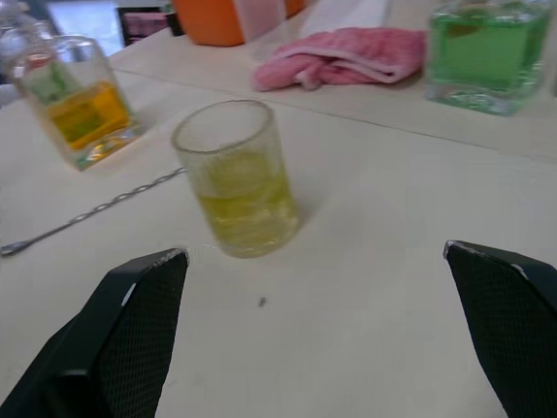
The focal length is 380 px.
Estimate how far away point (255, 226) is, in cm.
26.7
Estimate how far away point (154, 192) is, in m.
0.374
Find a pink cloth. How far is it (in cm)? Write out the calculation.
Pixel: (351, 55)
Opposite edges: (336, 31), (340, 84)
Span in the image = √((340 − 336)² + (84 − 31)²) = 53 px
Real span ≈ 6.6 cm
Distance = focal length × real span ÷ span in the image = 380 × 6.6 ÷ 53 = 47.3 cm
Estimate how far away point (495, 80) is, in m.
0.341
